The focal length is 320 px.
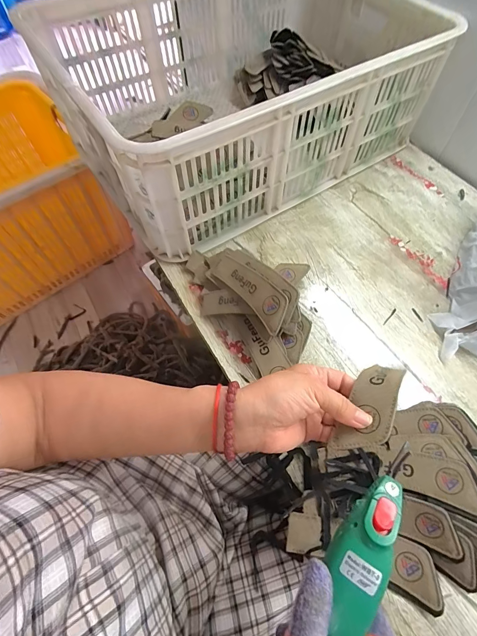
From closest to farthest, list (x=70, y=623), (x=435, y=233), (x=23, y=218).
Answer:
(x=70, y=623), (x=435, y=233), (x=23, y=218)

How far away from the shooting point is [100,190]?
41.79 inches

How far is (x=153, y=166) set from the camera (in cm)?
37.9

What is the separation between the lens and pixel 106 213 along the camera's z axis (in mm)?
1151

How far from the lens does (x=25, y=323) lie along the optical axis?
115.6 centimetres

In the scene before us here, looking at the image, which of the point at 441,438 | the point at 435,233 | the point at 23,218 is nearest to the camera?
the point at 441,438

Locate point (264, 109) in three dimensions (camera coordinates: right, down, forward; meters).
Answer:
(0.034, -0.250, 0.390)

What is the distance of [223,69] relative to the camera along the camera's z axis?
805 millimetres

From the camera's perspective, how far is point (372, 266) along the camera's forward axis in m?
0.523

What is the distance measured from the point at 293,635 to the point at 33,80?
1649 mm

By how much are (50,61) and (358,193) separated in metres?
0.529

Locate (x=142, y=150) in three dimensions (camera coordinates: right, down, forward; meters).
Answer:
(-0.102, -0.179, 0.354)

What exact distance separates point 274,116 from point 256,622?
22.82 inches

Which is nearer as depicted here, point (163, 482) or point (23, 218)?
point (163, 482)

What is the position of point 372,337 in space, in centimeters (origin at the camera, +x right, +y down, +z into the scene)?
(19.7, 2.9, 45.5)

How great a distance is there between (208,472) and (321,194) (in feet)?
1.702

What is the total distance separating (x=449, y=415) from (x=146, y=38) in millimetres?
876

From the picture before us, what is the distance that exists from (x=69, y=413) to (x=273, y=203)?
0.454 meters

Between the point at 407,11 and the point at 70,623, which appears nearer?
the point at 70,623

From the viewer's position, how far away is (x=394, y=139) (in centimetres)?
65.3

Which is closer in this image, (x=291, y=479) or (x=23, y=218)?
(x=291, y=479)

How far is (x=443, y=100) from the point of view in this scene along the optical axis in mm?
616

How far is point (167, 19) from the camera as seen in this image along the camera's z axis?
2.179ft
